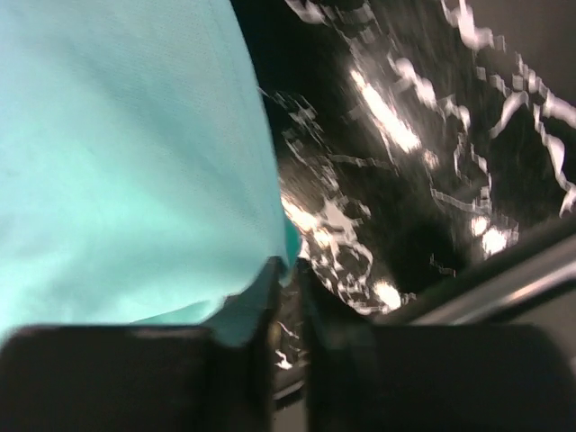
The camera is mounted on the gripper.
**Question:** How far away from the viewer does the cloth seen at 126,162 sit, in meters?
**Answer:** 0.183 meters

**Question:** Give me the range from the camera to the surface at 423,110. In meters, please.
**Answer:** 0.192 meters

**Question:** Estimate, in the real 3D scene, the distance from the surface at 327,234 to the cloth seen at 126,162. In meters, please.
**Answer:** 0.130 meters

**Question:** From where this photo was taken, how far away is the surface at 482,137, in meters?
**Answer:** 0.197 meters

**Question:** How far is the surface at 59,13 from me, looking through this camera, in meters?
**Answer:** 0.160 meters

